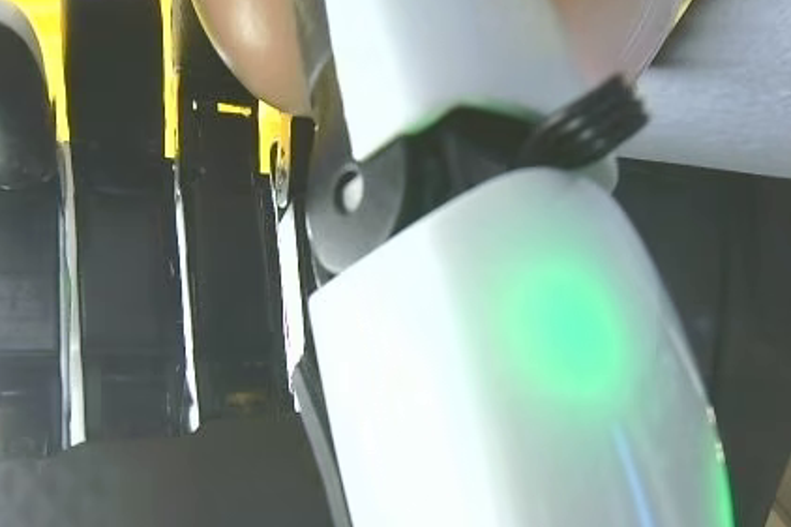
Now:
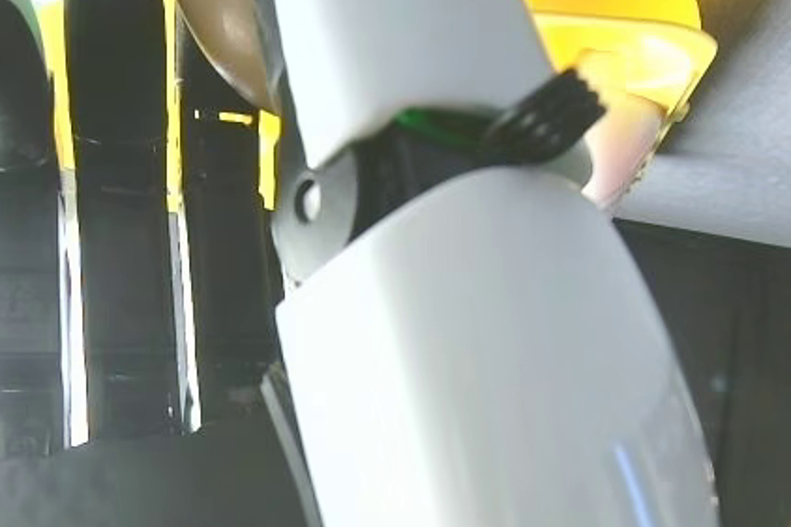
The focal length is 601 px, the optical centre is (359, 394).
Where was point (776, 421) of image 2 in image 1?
[770, 363]
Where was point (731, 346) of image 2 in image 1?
[722, 286]
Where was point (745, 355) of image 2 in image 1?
[736, 295]
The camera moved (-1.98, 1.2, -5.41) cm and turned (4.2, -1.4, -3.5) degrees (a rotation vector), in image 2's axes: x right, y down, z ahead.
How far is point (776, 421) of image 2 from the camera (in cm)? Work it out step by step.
Match in image 1: (770, 363)
Lens distortion: too large to triangulate
Depth by eye ≈ 80.8 cm
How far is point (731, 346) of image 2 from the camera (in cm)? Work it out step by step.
Match in image 1: (722, 286)
Lens distortion: too large to triangulate
Depth by eye ≈ 78.3 cm
